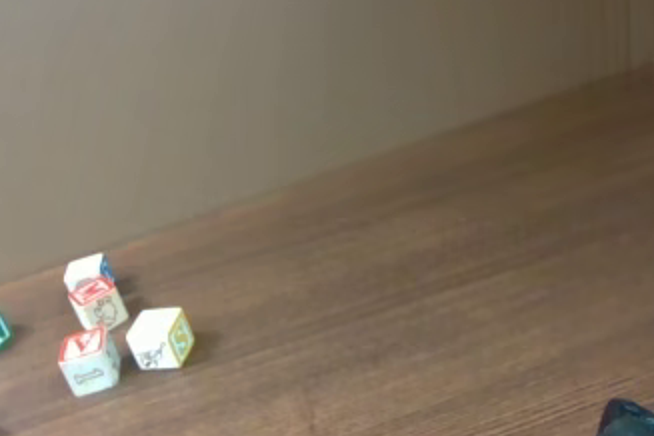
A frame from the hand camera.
**Do you know how wide the pale cube at [161, 337] is (mm)? A rough figure will do. Say it as you would aloud.**
forty-four millimetres

